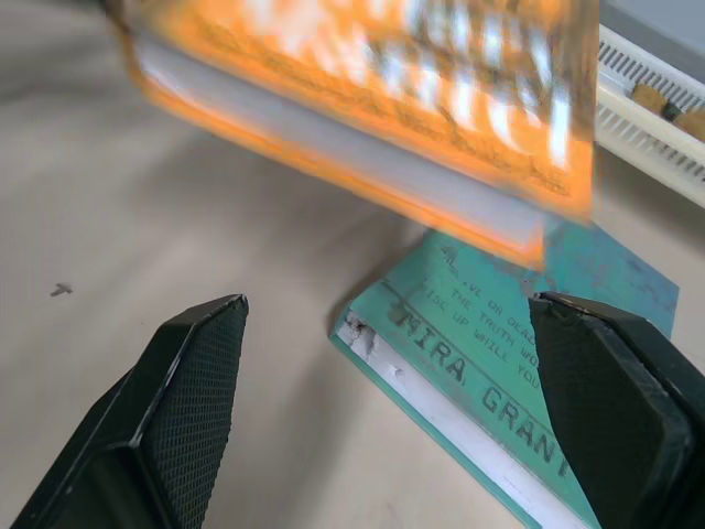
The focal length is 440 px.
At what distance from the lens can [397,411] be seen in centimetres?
20.2

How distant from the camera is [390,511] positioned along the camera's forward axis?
0.173 metres

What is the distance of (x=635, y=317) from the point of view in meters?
0.075

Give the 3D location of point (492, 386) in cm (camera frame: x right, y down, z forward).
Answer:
(6.2, 5.2, 18.4)

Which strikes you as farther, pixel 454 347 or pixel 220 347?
pixel 454 347

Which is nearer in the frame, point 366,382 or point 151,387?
point 151,387

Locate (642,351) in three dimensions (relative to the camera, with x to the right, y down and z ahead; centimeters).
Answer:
(4.7, 1.4, 6.7)

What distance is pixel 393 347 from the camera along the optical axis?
182 millimetres

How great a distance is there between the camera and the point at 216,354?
8.3 cm

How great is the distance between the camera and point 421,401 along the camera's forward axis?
18.9 cm

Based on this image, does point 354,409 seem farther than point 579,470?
Yes

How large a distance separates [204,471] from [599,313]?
7.5cm

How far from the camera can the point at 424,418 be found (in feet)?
0.637

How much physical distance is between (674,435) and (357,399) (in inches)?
6.00

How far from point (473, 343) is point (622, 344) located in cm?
12.6

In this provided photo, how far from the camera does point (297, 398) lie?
19.0 centimetres

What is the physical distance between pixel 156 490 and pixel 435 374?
13.5 cm

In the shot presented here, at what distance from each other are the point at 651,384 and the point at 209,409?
2.81 inches

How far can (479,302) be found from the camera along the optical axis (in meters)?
0.212

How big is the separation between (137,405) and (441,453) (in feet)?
0.544

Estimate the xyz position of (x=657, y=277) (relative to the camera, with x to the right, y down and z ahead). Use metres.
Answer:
(0.243, 0.010, 0.336)
